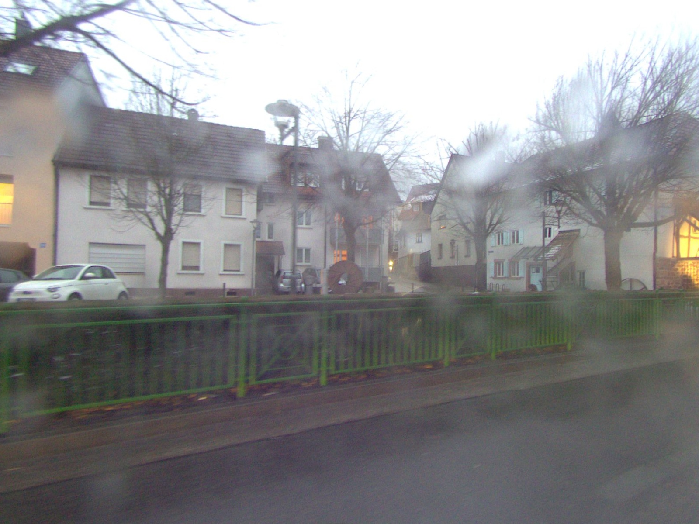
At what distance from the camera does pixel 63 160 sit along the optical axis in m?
19.7

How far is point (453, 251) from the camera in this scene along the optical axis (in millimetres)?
41471

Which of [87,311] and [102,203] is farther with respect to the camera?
[102,203]

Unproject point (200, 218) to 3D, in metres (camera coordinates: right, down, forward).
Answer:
(-7.79, -2.18, 22.33)

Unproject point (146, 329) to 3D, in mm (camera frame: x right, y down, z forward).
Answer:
(-1959, 620, 4086)

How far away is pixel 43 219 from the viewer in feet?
63.1

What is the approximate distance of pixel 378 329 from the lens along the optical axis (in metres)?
5.62

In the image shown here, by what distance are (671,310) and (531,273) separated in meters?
21.1

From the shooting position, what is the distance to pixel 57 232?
1973 centimetres

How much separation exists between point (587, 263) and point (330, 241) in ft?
55.8

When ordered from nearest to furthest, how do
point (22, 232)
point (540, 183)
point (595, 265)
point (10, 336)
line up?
point (10, 336) < point (540, 183) < point (22, 232) < point (595, 265)

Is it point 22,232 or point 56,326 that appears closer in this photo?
point 56,326

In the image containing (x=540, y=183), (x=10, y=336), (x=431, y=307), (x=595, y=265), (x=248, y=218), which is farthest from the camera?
(x=595, y=265)

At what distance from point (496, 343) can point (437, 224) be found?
38.8 metres

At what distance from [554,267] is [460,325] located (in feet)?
75.1

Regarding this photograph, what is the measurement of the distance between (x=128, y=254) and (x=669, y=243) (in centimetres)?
2788

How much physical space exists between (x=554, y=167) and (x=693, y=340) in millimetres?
4777

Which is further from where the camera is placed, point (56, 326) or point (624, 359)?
point (624, 359)

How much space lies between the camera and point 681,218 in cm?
2338

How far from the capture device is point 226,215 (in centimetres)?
2292

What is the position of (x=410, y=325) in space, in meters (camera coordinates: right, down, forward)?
(0.83, 0.83, 5.92)

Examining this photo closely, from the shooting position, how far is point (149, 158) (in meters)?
14.8

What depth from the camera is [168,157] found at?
14.4 m
